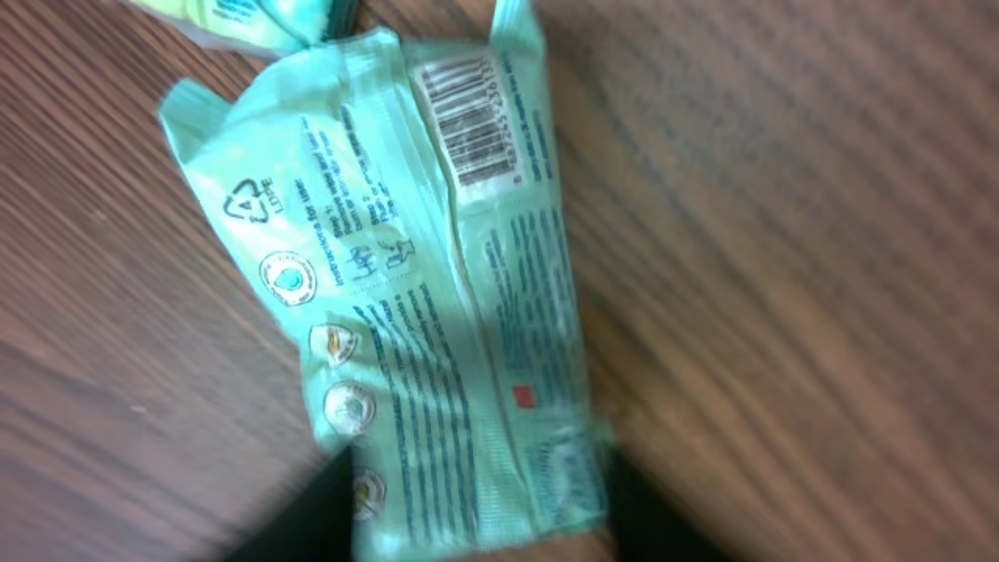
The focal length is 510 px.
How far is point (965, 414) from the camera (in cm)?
13.4
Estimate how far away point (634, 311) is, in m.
0.133
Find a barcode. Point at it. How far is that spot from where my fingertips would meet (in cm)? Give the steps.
Where the fingertips would meet: pixel (494, 464), depth ~ 9.5 cm
Barcode: pixel (462, 91), depth ~ 8.4 cm
Ahead = object depth - fingertip depth = 8.4 - 9.5 = -1.1 cm
Right of the fingertips ~ -0.5 cm
Down from the fingertips ~ -6.6 cm
Straight-line distance = sqrt(ahead**2 + right**2 + down**2) = sqrt((-1.1)**2 + (-0.5)**2 + (-6.6)**2) = 6.7 cm
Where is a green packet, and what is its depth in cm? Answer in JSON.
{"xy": [372, 169], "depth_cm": 8.4}
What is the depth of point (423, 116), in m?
0.083
